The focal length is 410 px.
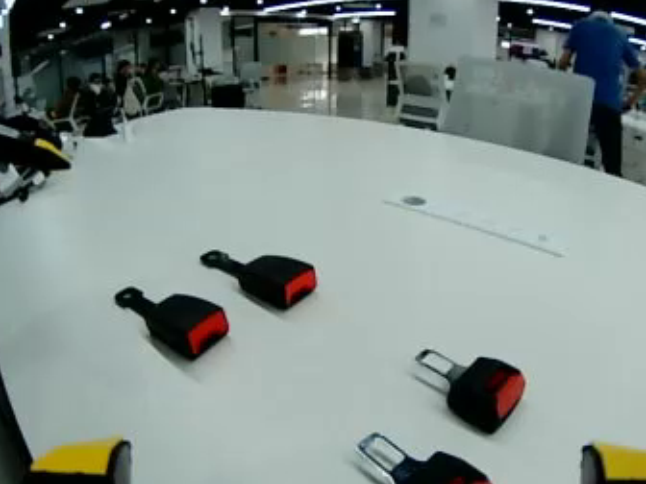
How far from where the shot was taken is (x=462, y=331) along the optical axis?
1.230ft

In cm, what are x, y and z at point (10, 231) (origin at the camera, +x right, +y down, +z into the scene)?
(-64.5, -3.5, 65.5)

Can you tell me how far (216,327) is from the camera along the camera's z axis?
0.357 m

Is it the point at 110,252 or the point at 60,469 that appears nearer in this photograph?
the point at 60,469

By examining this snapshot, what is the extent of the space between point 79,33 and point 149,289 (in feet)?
25.789

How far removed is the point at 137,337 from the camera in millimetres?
372

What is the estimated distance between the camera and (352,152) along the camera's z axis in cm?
108.2

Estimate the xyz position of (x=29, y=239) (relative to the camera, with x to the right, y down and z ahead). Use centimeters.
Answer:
(-55.0, -1.6, 61.7)

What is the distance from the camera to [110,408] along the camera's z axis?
28.3 cm

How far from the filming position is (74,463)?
2.50 inches

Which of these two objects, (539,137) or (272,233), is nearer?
(272,233)

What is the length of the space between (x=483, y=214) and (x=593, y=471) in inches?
25.73

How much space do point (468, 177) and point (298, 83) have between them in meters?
6.124

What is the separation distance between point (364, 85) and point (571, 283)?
626.2 centimetres

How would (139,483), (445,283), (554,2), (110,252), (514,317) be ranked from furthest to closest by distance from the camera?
(554,2) > (110,252) > (445,283) > (514,317) > (139,483)

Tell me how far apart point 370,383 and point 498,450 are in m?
0.118

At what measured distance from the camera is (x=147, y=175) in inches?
36.83

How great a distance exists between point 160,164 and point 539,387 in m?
1.031

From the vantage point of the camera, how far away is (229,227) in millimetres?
617

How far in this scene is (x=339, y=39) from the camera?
6.450 meters

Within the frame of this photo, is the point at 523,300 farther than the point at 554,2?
No

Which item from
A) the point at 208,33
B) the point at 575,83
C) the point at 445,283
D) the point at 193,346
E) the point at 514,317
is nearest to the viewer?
the point at 193,346

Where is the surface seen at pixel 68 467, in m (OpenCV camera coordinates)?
(-0.053, 0.045, 0.062)
